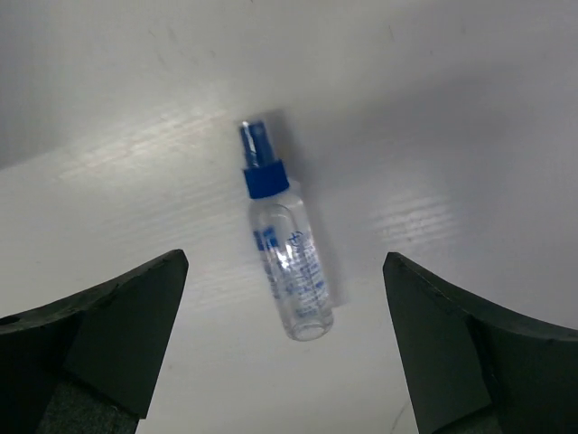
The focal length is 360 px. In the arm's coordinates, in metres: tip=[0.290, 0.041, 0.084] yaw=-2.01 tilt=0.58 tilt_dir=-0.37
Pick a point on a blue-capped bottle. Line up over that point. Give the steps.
Blue-capped bottle: at (277, 214)
Spot straight below the gripper: (290, 225)
Offset right in the image: about -0.007 m
Offset up in the image: about 0.006 m
Image right, in the arm's axes = (cos(yaw), sin(yaw)) = (cos(-2.01), sin(-2.01)) = (-0.425, -0.905)
Image up, in the arm's axes = (-sin(yaw), cos(yaw)) = (0.905, -0.425)
Move = offset right * image right + offset up * image up = -0.007 * (-0.425, -0.905) + 0.006 * (0.905, -0.425) = (0.008, 0.004) m
New position = tip + move = (0.290, 0.041) + (0.008, 0.004) = (0.298, 0.045) m
Length of the move = sqrt(0.008^2 + 0.004^2) = 0.009 m
Already lined up (within 0.02 m)? 0.009 < 0.02, so yes
